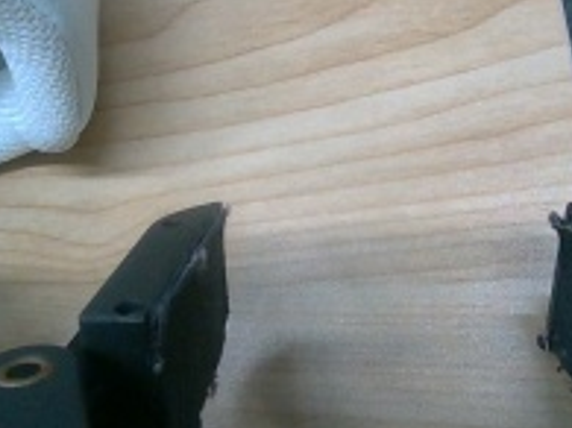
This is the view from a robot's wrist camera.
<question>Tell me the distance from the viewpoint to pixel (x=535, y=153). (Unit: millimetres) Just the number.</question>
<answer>124</answer>
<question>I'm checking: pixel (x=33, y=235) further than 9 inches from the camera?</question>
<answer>no</answer>
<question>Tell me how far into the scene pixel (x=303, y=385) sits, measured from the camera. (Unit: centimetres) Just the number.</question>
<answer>10.9</answer>
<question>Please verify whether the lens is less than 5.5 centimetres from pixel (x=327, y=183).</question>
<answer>no</answer>
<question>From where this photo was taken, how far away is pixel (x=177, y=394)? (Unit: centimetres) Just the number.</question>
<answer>7.4</answer>
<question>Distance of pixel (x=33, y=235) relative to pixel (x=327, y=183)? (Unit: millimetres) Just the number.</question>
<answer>64</answer>
